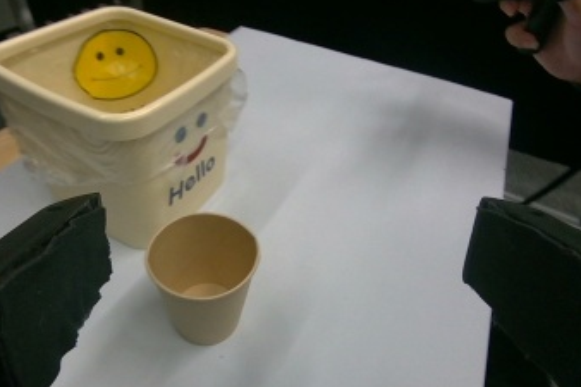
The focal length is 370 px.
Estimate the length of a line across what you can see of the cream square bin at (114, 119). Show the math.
Real span ≈ 19.8 cm
Opposite edges: (29, 164), (238, 67)
Apparent span = √((238 - 29)² + (164 - 67)²) = 230 px
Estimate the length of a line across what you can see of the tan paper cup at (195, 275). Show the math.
Real span ≈ 8.7 cm
Opposite edges: (177, 330), (217, 215)
Apparent span = √((217 - 177)² + (330 - 215)²) = 122 px
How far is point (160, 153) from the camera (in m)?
0.28
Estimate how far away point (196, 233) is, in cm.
28.1
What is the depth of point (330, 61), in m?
0.66
